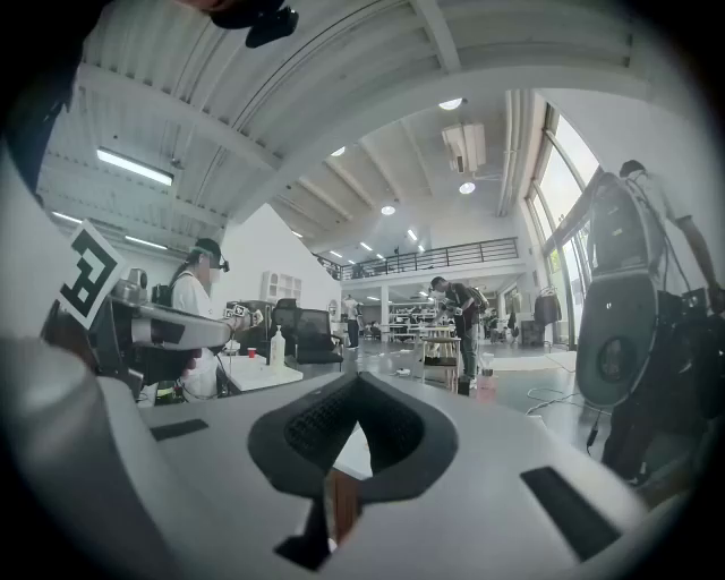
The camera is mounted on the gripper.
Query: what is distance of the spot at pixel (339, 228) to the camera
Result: 789.2cm from the camera.
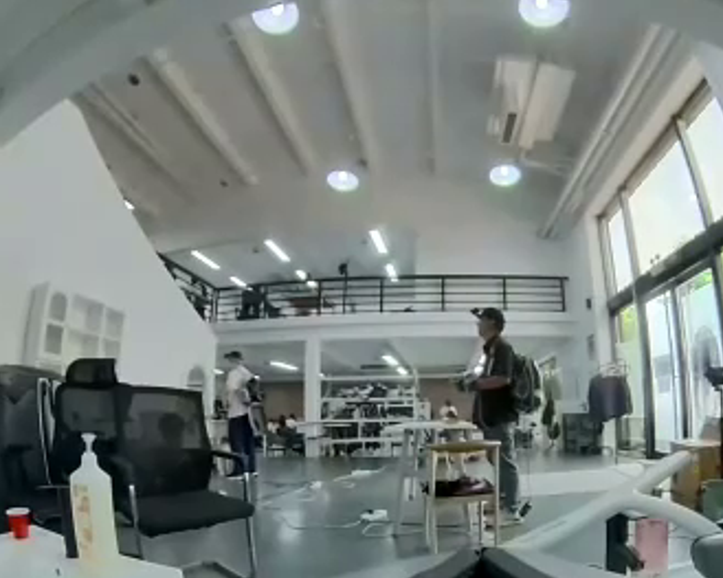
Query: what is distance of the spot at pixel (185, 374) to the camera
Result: 446.5cm from the camera.
